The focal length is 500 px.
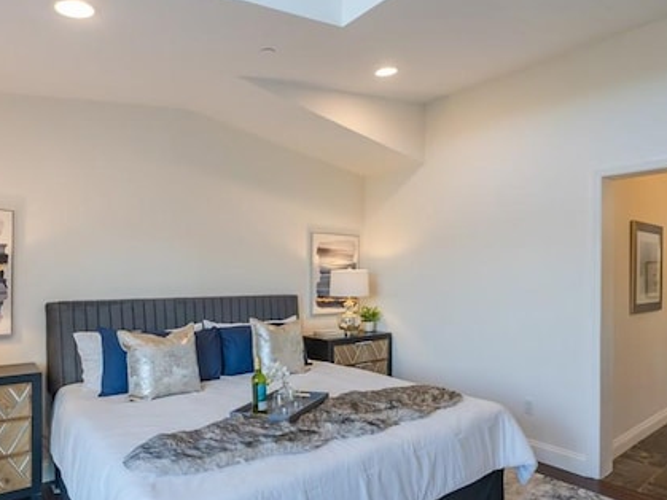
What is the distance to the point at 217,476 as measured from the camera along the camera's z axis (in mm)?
1826

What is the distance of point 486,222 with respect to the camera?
4222 mm

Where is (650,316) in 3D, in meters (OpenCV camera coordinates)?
(2.90, 0.61, 4.50)

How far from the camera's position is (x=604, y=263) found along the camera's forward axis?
3498 millimetres

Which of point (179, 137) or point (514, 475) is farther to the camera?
point (179, 137)

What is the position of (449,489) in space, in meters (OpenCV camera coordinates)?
(0.58, 1.19, 2.38)

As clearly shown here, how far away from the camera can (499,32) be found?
324 cm

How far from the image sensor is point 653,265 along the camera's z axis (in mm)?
4499

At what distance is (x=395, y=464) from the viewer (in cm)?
219

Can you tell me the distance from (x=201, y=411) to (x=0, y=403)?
1259mm

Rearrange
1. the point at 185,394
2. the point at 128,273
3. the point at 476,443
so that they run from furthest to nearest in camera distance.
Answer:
1. the point at 128,273
2. the point at 185,394
3. the point at 476,443

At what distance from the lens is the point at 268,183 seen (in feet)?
15.5

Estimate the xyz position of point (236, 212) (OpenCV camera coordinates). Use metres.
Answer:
(-0.87, -0.33, 4.49)

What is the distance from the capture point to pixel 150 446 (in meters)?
2.05

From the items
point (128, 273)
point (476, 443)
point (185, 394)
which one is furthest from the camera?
point (128, 273)

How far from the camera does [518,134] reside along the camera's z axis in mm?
4042

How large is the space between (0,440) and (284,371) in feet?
5.83

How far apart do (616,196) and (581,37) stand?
1223 mm

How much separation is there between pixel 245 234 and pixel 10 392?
2.21 m

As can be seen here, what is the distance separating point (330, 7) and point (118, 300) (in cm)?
252

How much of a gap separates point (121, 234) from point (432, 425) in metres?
2.73

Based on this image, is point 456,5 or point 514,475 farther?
point 514,475

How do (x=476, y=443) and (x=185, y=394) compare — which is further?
(x=185, y=394)
